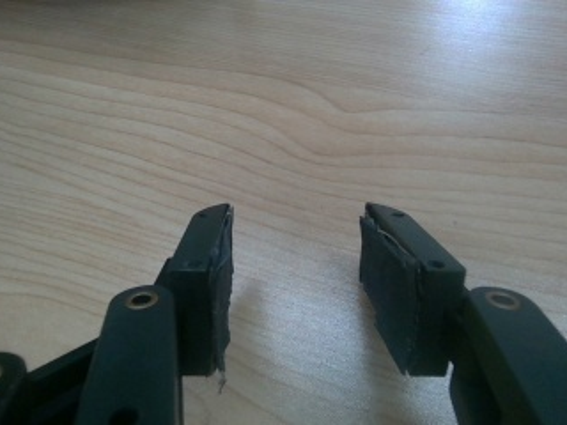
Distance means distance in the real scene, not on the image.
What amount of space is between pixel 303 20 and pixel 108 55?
102 millimetres

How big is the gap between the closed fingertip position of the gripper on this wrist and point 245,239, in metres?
0.02

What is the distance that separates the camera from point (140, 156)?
155mm

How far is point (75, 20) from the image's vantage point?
0.22 m

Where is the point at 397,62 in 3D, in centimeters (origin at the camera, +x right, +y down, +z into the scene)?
(5.0, -6.6, 17.1)

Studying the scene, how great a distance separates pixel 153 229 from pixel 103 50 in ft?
0.40

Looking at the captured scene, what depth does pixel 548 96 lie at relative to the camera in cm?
15.3

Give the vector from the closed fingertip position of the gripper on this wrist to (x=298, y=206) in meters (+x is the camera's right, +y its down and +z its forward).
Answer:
(0.002, -0.009, 0.022)

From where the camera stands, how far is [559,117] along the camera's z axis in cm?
14.7

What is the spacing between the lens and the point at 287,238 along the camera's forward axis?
0.421 feet

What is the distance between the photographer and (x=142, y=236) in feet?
0.44

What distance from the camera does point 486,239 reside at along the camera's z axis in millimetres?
122

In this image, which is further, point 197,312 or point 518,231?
point 518,231

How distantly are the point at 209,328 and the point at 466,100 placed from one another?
13.7 centimetres

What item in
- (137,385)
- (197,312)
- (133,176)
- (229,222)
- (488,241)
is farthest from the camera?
(133,176)

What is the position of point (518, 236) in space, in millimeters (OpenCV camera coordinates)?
(72, 7, 122)

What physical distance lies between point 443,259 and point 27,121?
0.19m

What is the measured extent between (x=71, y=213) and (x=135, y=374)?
0.11m

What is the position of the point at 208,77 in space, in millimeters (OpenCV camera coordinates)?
(-35, -63, 178)

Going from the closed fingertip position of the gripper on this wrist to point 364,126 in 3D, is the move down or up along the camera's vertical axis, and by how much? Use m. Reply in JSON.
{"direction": "up", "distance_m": 0.040}

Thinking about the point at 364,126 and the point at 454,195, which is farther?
the point at 364,126

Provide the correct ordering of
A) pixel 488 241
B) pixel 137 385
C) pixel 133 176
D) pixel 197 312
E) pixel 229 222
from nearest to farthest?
1. pixel 137 385
2. pixel 197 312
3. pixel 229 222
4. pixel 488 241
5. pixel 133 176

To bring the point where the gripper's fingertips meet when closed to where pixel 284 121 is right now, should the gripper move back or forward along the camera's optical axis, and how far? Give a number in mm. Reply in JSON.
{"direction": "forward", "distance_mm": 45}

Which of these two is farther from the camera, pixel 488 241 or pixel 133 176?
pixel 133 176

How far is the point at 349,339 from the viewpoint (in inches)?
4.29

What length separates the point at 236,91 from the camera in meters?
0.17
